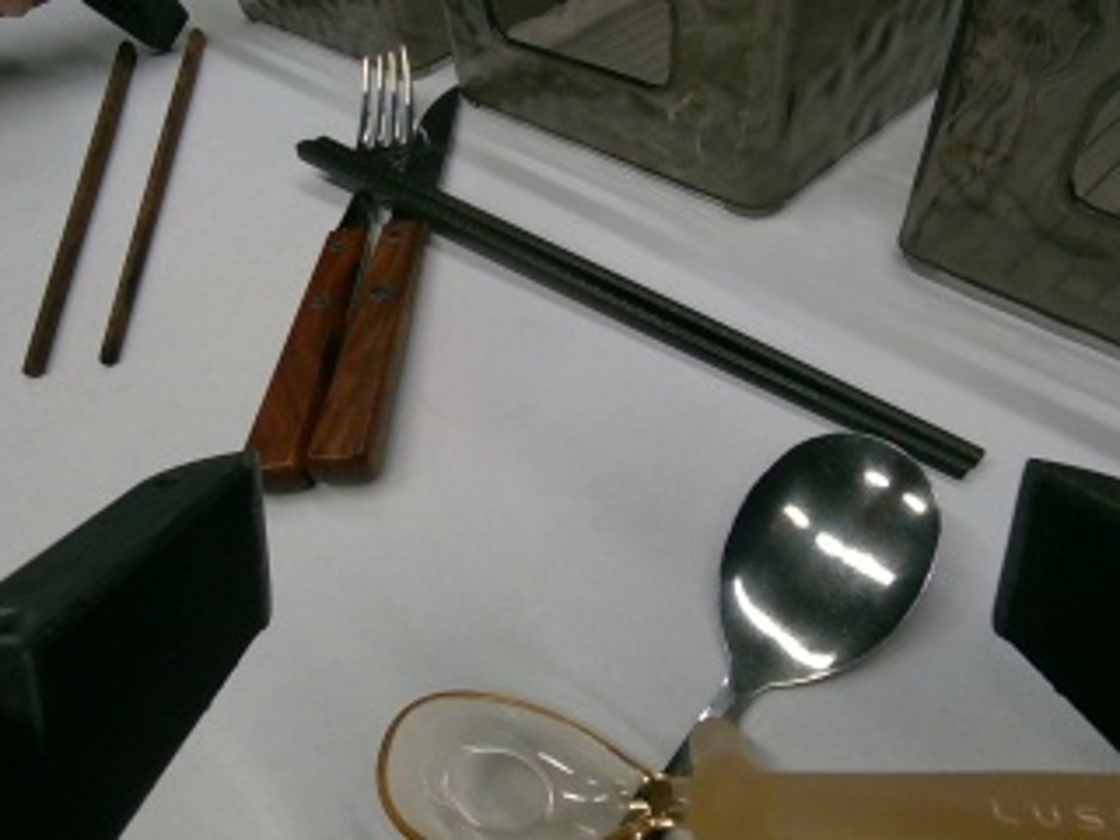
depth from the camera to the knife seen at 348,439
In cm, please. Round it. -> 17
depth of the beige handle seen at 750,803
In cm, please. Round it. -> 12
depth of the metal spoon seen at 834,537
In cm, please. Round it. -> 14
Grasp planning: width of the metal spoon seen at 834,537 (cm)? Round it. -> 3
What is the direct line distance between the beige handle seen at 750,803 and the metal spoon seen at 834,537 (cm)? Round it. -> 5
